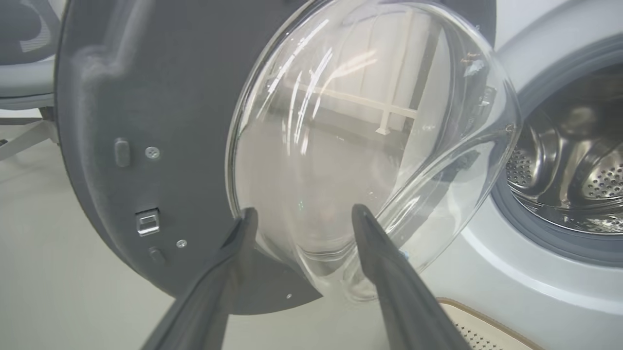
Estimate how far from the lens point 518,32 is.
Answer: 31.0cm, roughly.
Would you say point 155,311 sits under 100cm away from the camera?
Answer: yes
Kindly provide the distance between point 520,277 and point 570,19.
Answer: About 41.5cm, straight-line.
I want to know how far point 570,19 is from the camera.
Answer: It's 27.6cm away.
I need the actual distance from point 518,32 to point 508,249, not the on-screen one.
Answer: approx 35.8cm
